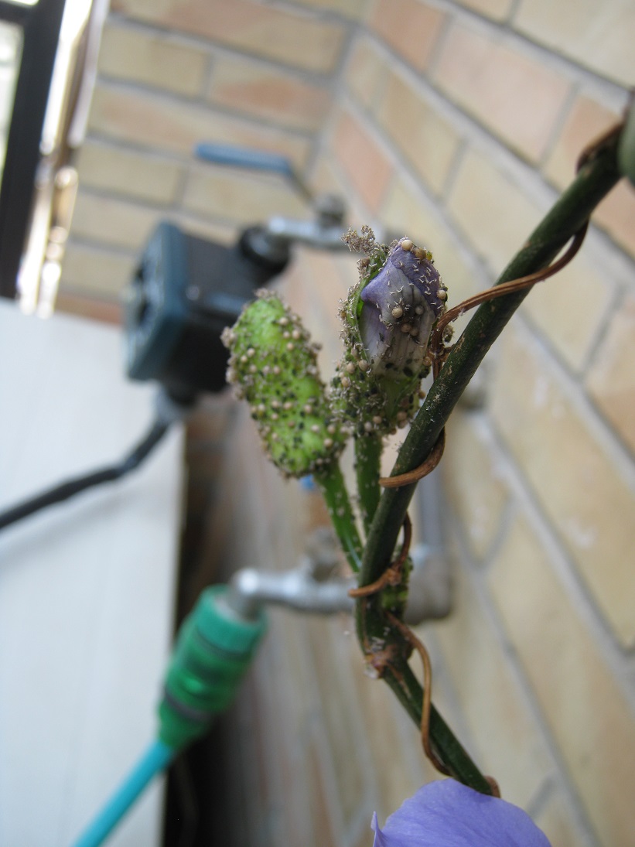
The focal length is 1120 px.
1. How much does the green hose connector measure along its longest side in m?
About 0.061 meters
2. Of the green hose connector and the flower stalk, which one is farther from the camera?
The green hose connector
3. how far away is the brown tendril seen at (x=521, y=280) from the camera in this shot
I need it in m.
About 0.129 meters
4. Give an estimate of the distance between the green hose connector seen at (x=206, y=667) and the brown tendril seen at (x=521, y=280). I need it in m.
About 0.297 meters
